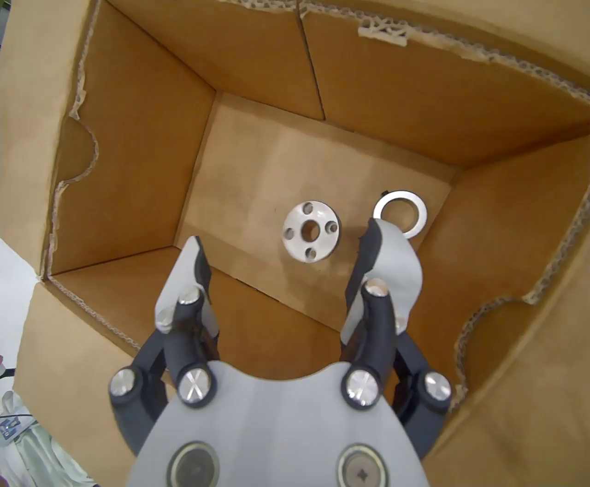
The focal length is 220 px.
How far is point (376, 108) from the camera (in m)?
0.160
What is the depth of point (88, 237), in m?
0.196
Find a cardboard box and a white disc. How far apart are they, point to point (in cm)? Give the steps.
Cardboard box: pixel (150, 126), depth ≈ 20.7 cm
White disc: pixel (310, 218), depth ≈ 24.1 cm
Gap across the image ≈ 18.1 cm
Depth gap = 24.1 - 20.7 = 3.4 cm
Total distance = √(gap across the image² + depth gap²) = √(18.1² + 3.4²) = 18.4 cm
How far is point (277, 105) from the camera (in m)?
0.240
